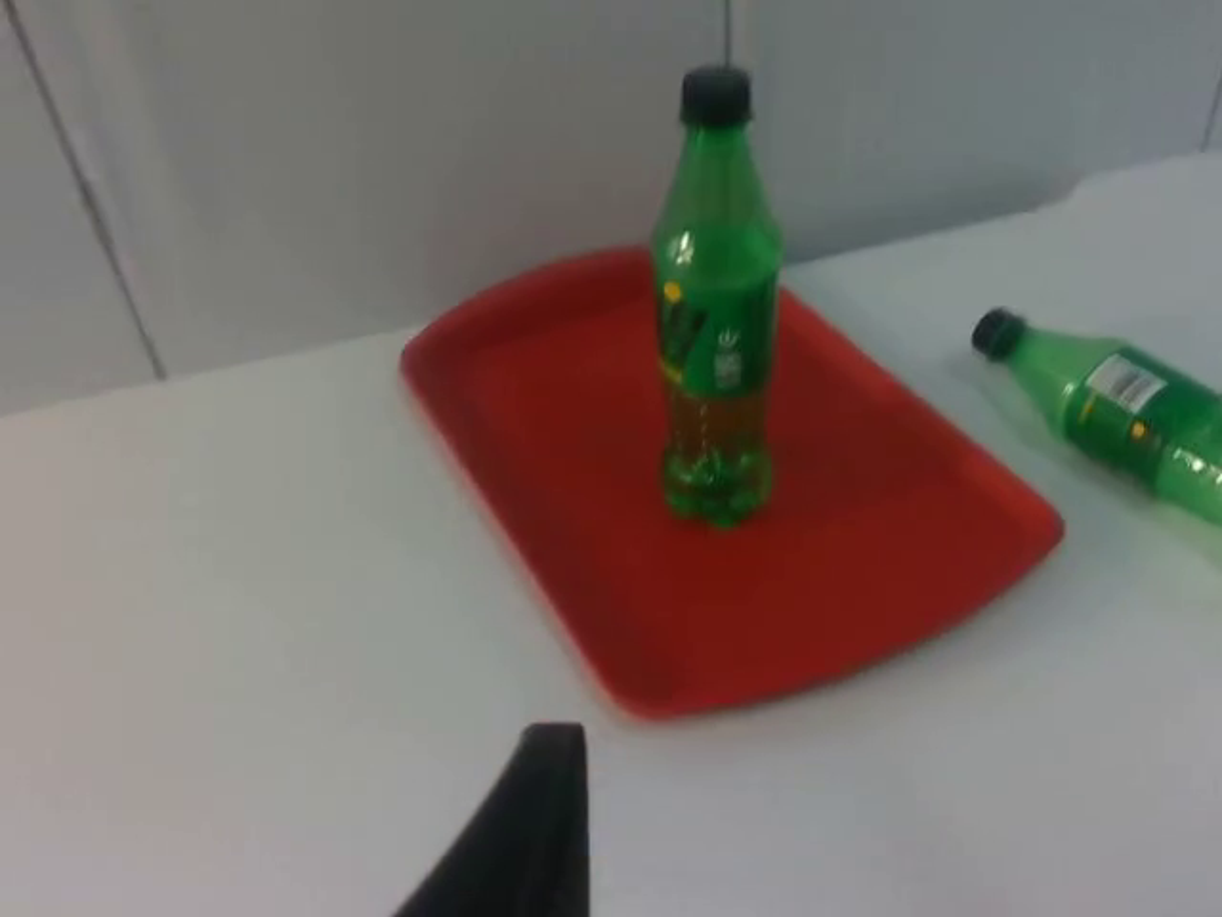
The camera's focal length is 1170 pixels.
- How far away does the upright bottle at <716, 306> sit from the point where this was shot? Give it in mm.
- Close to 520 millimetres.
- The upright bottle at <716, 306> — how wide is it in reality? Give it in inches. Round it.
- About 2 inches across.
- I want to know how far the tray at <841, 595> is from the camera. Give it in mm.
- About 582 millimetres.
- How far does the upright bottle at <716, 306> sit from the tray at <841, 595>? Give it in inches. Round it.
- ~6 inches
